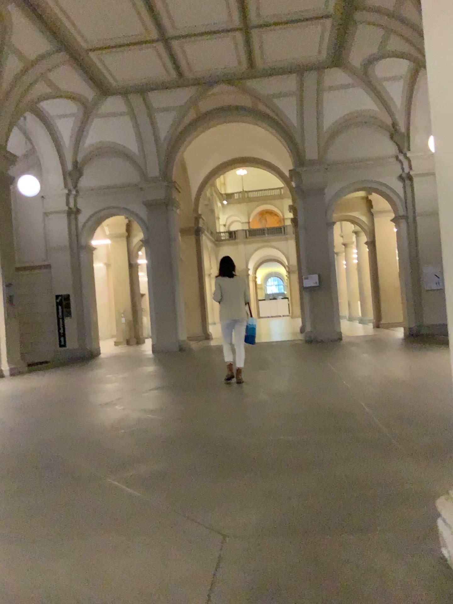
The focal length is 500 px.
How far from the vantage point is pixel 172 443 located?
378 centimetres

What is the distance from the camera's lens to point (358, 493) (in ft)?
8.30

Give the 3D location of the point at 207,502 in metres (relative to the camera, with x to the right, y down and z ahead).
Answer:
(-0.10, 1.04, 2.57)

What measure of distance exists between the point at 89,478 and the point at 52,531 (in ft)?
2.34

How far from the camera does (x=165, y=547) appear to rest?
2.12 m

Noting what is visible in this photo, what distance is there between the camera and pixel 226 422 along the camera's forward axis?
14.2 ft

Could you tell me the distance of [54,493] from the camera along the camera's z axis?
9.45 feet

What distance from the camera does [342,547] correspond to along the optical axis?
78.5 inches

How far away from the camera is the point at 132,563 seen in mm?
2002

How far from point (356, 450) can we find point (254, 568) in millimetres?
1556

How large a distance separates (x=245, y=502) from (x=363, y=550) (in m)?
0.72

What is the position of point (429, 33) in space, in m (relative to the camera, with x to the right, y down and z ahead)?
(0.72, -0.95, 1.79)

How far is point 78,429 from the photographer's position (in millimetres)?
4438

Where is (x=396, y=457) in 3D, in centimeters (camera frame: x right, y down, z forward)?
(103, 96, 305)

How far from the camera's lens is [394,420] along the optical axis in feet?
13.1
